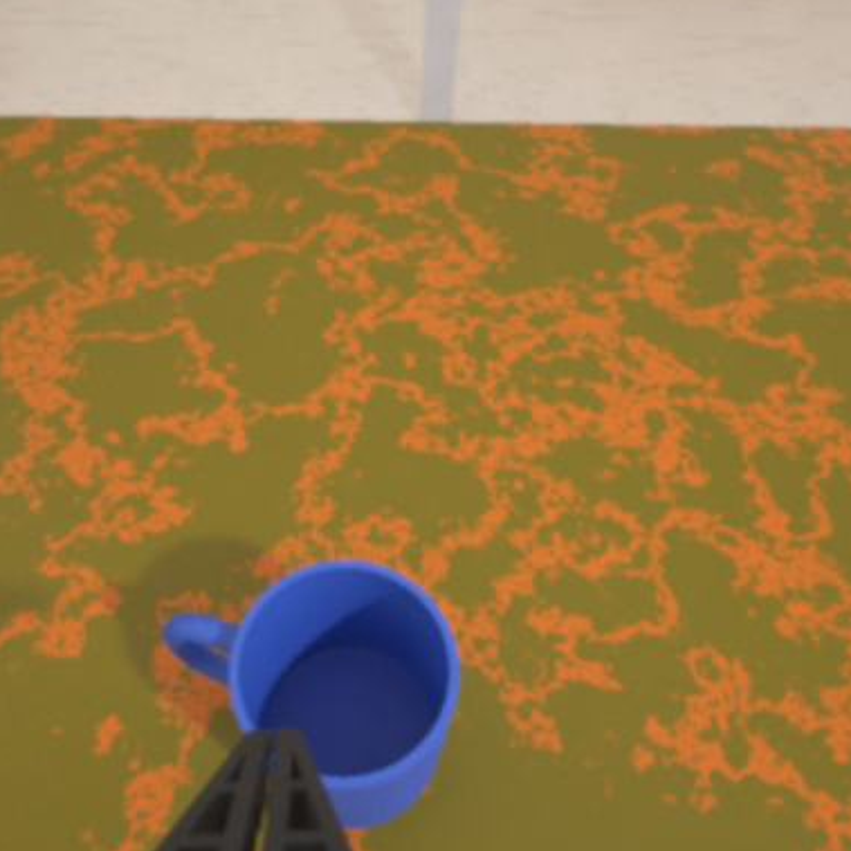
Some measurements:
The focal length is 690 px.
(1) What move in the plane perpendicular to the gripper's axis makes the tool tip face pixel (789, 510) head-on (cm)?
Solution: 23.8 to the right / 2.7 up
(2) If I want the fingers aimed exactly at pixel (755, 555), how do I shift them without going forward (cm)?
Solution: 21.3 to the right / 0.8 up
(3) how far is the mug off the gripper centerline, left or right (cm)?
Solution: 1.9 to the right
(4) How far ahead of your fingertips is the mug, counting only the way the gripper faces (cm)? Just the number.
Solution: 15.2
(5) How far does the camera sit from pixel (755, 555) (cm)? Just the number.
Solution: 32.1
